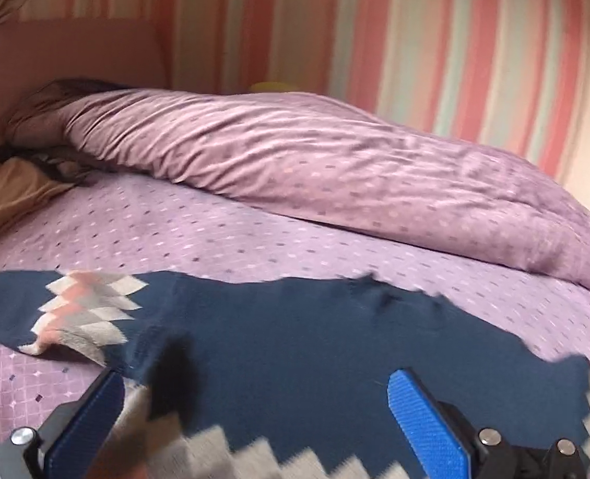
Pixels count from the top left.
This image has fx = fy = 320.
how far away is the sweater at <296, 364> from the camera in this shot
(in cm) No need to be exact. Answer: 32 cm
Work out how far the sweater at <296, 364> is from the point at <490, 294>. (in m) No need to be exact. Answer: 0.41 m
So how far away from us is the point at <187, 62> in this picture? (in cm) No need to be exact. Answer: 143 cm
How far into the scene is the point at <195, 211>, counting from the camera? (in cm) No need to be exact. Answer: 60 cm
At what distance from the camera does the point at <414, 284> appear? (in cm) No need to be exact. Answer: 50 cm
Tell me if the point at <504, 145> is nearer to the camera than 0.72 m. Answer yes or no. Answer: No
